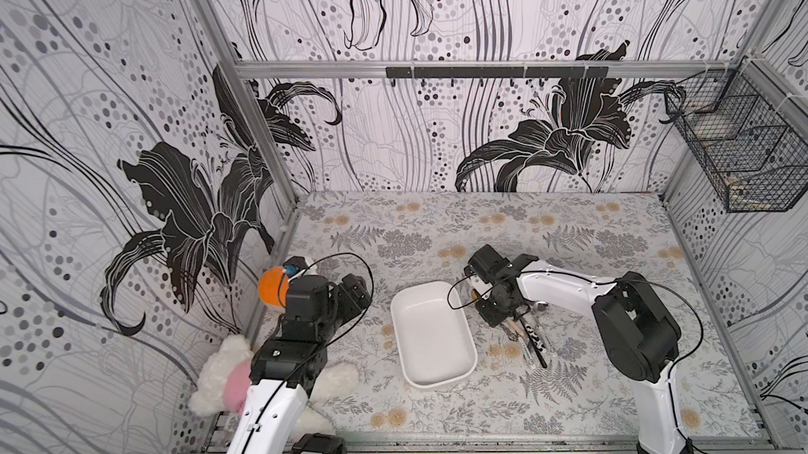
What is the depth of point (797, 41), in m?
0.799
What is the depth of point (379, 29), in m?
0.886
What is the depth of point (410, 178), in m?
1.223
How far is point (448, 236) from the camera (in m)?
1.151
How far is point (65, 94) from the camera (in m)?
0.550
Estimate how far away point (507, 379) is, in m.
0.879
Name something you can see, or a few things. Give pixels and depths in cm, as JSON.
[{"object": "black handled spoon", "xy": [542, 360], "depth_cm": 90.0}, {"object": "white rectangular storage box", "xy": [435, 335], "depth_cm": 94.0}, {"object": "black wire basket", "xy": [748, 136], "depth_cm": 91.1}, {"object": "white pink plush toy", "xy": [227, 374], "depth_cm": 78.5}, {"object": "black bar on rail", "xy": [392, 72], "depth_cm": 92.3}]
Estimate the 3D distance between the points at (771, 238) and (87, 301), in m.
1.278
